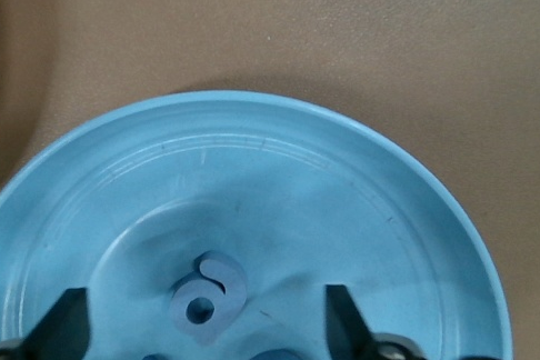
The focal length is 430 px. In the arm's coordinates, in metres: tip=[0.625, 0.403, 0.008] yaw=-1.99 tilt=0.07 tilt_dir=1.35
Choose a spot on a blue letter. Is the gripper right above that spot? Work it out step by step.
Blue letter: pixel (207, 296)
Where the gripper would land: (206, 296)
Offset right in the picture ≈ 0.000 m
Offset up in the picture ≈ 0.000 m
Picture right, in the arm's axes = (cos(yaw), sin(yaw)) = (cos(-1.99), sin(-1.99)) = (-0.407, -0.913)
Picture up, in the arm's axes = (-sin(yaw), cos(yaw)) = (0.913, -0.407)
Move = offset right × picture right + offset up × picture up = 0.000 × (-0.407, -0.913) + 0.000 × (0.913, -0.407) = (0.000, 0.000) m
Goal = tip + move = (0.625, 0.403) + (0.000, 0.000) = (0.625, 0.403) m
Length of the move = √(0.000² + 0.000²) = 0.000 m
Lined up (within 0.02 m)? 0.000 < 0.02, so yes
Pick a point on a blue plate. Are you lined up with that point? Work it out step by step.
Blue plate: pixel (410, 206)
Where the gripper would land: (206, 296)
Offset right in the picture ≈ 0.074 m
Offset up in the picture ≈ 0.036 m
Picture right, in the arm's axes = (cos(yaw), sin(yaw)) = (cos(-1.99), sin(-1.99)) = (-0.407, -0.913)
Picture up, in the arm's axes = (-sin(yaw), cos(yaw)) = (0.913, -0.407)
Move = offset right × picture right + offset up × picture up = 0.074 × (-0.407, -0.913) + 0.036 × (0.913, -0.407) = (0.003, -0.082) m
Goal = tip + move = (0.625, 0.403) + (0.003, -0.082) = (0.628, 0.321) m
Length of the move = √(0.003² + (-0.082)²) = 0.082 m
Lined up (within 0.02 m)? 0.082 ≥ 0.02, so no
